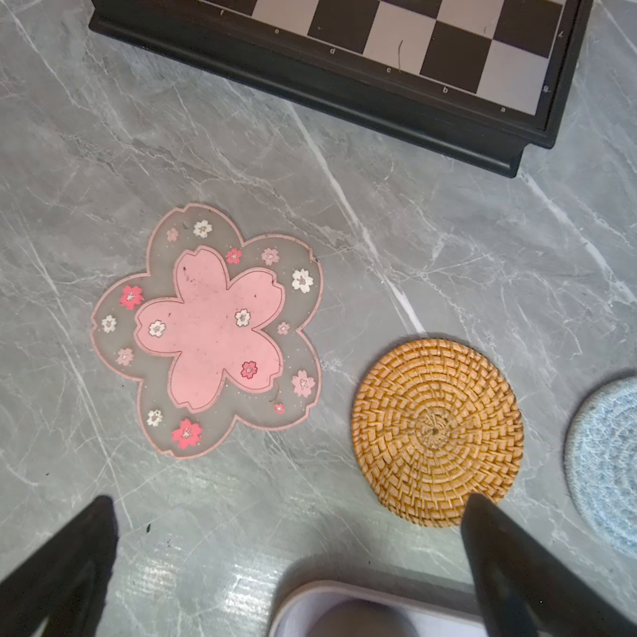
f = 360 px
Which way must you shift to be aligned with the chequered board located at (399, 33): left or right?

right

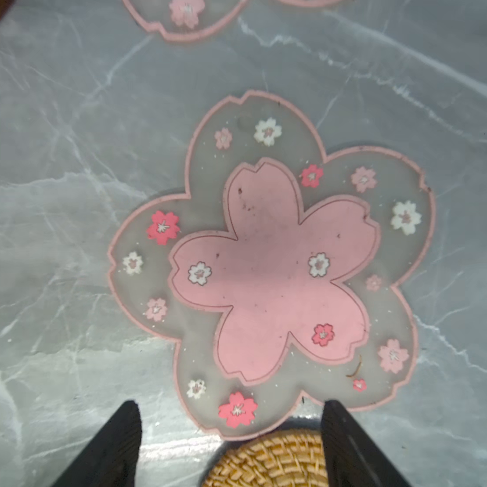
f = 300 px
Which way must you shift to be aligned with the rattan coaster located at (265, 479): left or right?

right

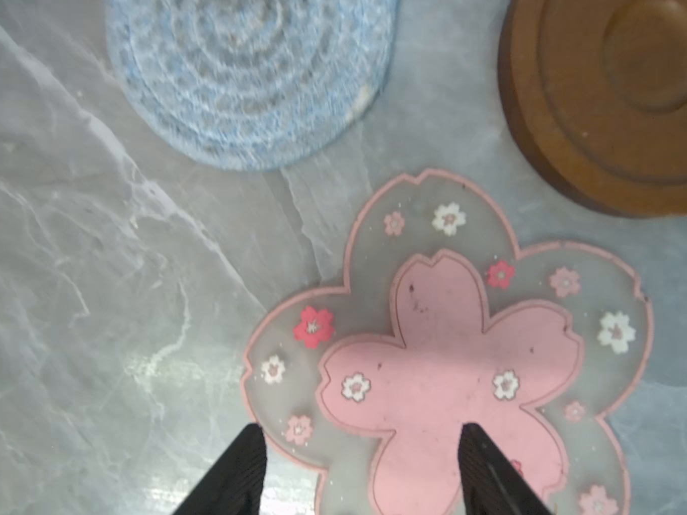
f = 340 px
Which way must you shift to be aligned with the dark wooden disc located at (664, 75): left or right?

right

